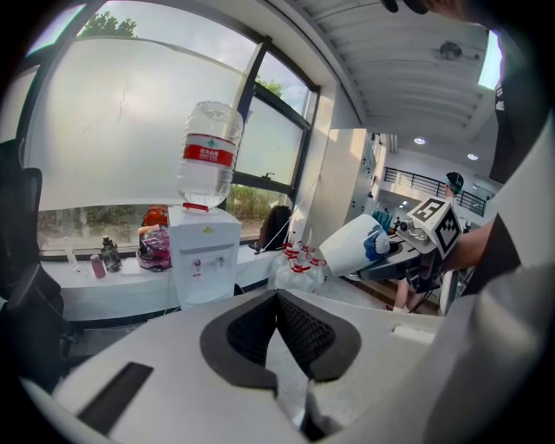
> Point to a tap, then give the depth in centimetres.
197,261, 49.6 centimetres
